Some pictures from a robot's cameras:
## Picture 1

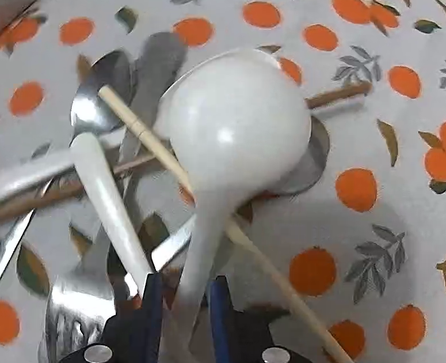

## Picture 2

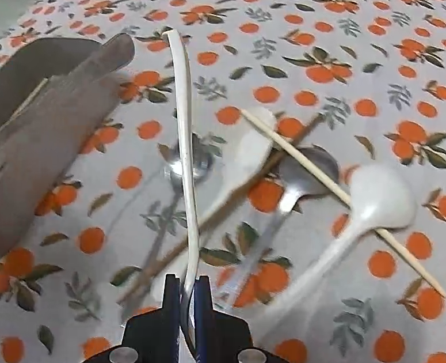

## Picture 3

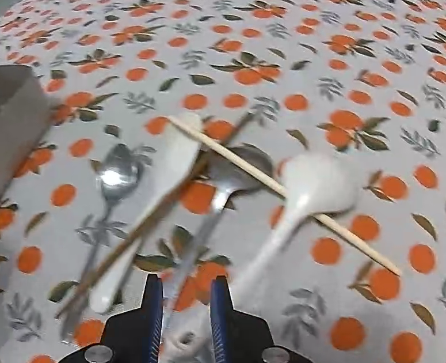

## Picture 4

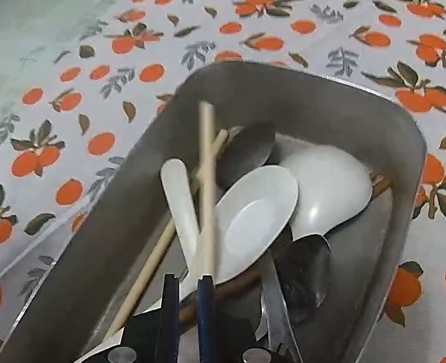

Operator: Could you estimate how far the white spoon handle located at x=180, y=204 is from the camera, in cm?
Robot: 17.2
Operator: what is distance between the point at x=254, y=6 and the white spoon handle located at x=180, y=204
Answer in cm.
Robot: 22.8
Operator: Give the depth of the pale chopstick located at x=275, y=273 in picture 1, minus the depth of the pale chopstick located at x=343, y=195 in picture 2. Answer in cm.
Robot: -8.6
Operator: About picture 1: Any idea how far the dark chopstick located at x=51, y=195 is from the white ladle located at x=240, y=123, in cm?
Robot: 9.1
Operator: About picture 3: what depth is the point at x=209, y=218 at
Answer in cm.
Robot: 23.3
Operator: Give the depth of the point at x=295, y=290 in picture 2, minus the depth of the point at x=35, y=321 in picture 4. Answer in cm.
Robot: 8.0
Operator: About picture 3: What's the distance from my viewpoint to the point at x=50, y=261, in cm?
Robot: 21.8
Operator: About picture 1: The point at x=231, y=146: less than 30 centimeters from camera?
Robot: Yes.
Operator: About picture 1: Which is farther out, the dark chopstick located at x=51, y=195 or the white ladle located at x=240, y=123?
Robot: dark chopstick
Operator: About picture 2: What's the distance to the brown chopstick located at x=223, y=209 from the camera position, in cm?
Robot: 24.6
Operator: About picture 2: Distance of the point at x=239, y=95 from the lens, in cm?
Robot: 30.6
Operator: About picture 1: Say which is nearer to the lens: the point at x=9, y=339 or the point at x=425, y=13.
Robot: point at x=9, y=339
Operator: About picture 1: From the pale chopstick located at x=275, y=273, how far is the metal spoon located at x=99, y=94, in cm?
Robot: 10.8
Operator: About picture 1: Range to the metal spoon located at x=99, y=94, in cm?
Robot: 14.8
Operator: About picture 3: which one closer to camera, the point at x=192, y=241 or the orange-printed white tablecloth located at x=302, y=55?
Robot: point at x=192, y=241
